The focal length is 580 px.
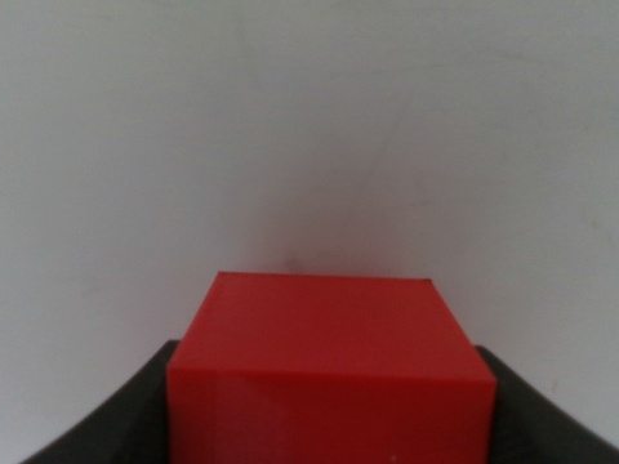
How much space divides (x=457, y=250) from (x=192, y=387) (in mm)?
88

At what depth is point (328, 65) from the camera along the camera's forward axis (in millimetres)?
146

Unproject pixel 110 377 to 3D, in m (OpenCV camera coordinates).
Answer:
(-0.056, 0.041, 0.161)

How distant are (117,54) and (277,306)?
75 mm

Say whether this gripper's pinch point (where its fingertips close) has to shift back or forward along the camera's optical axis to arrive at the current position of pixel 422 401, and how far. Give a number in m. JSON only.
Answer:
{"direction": "back", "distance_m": 0.024}

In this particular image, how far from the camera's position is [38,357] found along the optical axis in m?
0.160

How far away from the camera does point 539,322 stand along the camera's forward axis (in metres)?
0.161

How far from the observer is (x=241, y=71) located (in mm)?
146

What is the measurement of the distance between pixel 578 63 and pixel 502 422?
0.096 metres

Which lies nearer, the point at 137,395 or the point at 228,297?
the point at 137,395

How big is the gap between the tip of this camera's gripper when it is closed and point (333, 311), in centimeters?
1.8

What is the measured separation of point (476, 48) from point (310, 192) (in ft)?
0.177

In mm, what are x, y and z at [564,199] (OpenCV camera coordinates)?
(65, -8, 154)

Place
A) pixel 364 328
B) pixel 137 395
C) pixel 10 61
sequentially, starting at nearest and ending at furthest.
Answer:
pixel 137 395 → pixel 364 328 → pixel 10 61

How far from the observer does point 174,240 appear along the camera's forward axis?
0.155 meters

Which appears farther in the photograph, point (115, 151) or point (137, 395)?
point (115, 151)

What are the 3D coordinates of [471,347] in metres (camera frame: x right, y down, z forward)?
(0.031, 0.022, 0.113)

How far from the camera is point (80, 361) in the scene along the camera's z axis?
0.161 meters

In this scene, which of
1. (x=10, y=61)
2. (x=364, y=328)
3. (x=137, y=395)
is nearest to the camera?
(x=137, y=395)

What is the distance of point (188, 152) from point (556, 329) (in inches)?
4.29

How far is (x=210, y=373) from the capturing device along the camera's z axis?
0.305ft

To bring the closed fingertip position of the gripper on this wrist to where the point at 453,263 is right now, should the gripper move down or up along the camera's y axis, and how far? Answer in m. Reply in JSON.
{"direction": "up", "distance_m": 0.024}

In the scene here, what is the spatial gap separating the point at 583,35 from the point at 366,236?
71 millimetres

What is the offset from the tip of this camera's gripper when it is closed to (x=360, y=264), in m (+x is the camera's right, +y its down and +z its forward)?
(0.012, -0.024, 0.036)

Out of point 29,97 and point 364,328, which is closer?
point 364,328

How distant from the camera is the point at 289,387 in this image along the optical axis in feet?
0.308

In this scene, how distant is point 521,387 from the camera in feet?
0.329
